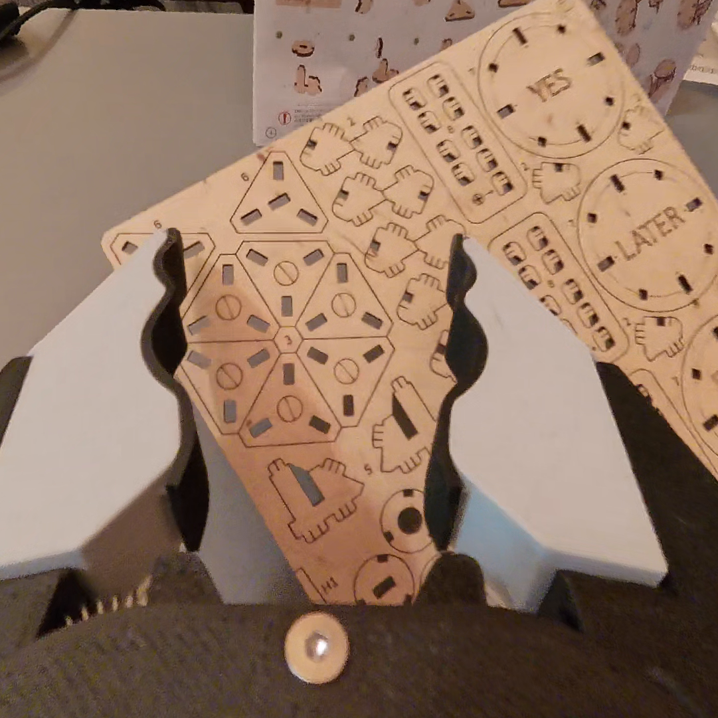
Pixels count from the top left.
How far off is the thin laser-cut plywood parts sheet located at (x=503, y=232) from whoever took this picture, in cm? 15.7 cm
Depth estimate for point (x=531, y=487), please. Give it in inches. 2.9 in
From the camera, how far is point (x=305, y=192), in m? 0.146 m
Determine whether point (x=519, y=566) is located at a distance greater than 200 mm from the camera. no
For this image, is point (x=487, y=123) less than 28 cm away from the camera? yes
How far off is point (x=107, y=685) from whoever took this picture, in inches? 2.0 in
